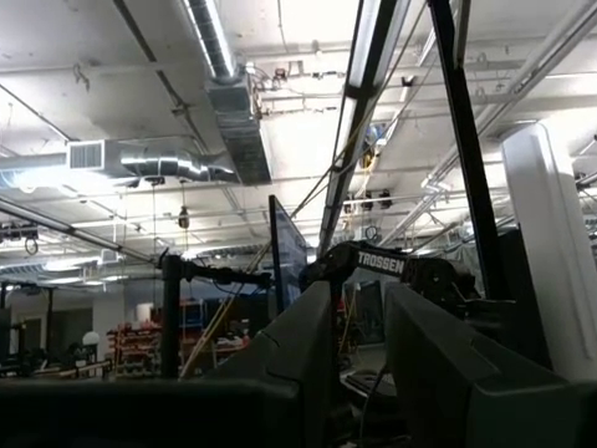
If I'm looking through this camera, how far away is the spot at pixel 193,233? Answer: Approx. 5.29 m.
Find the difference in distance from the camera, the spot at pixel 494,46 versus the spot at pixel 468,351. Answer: Approx. 2.67 m.
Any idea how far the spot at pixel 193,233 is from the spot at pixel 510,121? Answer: Approx. 3.86 m.
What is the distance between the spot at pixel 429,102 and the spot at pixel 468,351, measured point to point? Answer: Approx. 3.50 m.
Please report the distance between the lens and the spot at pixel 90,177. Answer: Approx. 3.31 m.
